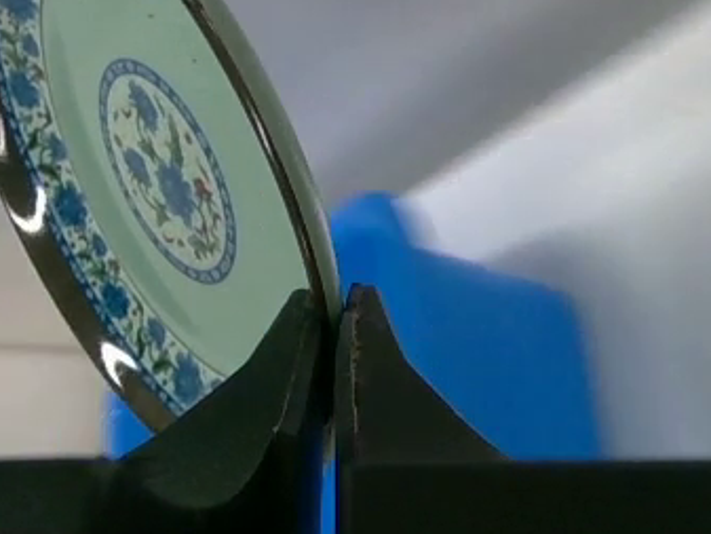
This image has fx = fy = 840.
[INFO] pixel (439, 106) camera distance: 47.5 cm
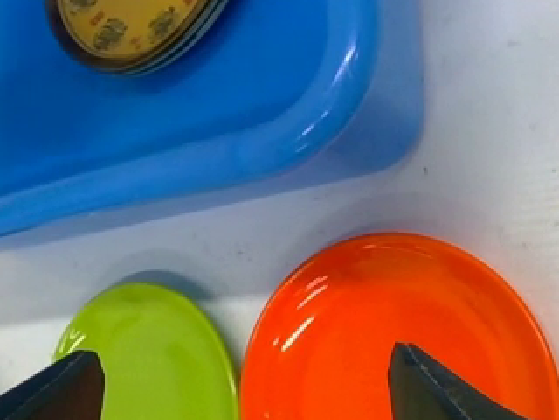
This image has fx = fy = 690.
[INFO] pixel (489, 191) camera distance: 30.4 cm
